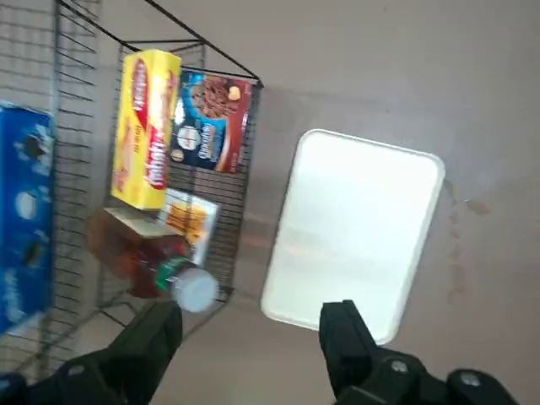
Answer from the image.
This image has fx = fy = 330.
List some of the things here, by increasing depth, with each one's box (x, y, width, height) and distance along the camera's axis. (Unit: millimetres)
1. blue box: [0, 103, 54, 231]; 247 mm
2. brown bottle: [89, 208, 129, 104]; 361 mm
3. yellow box: [111, 50, 70, 159]; 396 mm
4. dark blue food box: [170, 71, 82, 103]; 550 mm
5. white food packet: [157, 188, 62, 79]; 593 mm
6. white plastic tray: [262, 130, 183, 214]; 618 mm
7. black wire basket: [0, 0, 262, 381]; 620 mm

